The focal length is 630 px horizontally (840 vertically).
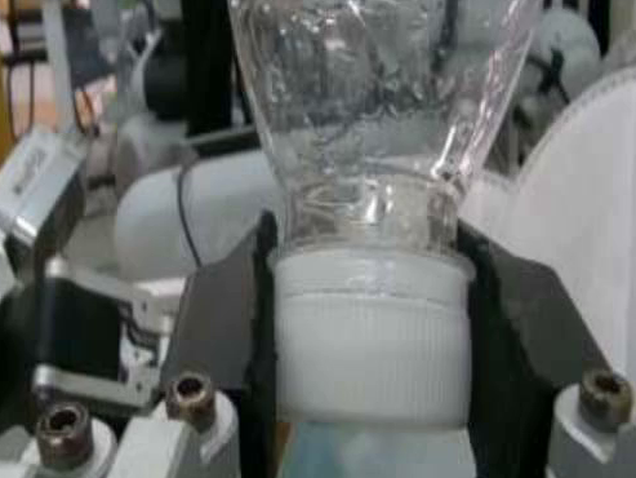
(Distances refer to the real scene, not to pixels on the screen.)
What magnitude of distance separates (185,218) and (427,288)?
2.442 feet

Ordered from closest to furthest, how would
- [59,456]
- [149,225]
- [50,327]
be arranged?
[59,456], [50,327], [149,225]

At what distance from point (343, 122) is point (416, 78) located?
14mm

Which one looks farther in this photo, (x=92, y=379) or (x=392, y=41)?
(x=92, y=379)

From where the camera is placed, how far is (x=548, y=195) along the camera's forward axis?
23.7 cm

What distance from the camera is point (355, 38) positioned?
10.8cm

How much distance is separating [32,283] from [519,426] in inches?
7.13

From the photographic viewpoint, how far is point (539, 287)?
0.11 m

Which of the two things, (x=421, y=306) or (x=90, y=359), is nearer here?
(x=421, y=306)

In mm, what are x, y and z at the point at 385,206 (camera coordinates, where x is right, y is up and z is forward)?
(12, 4, 112)

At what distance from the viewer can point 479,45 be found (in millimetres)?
112

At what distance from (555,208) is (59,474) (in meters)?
0.20

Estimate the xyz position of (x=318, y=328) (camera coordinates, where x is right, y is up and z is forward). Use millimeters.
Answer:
(0, -11, 106)

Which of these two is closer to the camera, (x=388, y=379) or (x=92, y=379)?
(x=388, y=379)

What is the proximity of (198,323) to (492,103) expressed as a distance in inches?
2.41

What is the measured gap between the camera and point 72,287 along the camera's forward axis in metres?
0.21

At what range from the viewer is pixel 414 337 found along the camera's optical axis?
106 millimetres

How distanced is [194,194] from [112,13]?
1.79 m

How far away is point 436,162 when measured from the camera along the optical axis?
11.4 centimetres

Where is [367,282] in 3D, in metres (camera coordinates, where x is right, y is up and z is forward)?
(0.008, -0.006, 0.107)

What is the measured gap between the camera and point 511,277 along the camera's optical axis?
109mm

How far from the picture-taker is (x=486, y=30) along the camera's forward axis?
0.366 ft

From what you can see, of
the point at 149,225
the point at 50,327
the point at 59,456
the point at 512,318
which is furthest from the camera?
the point at 149,225
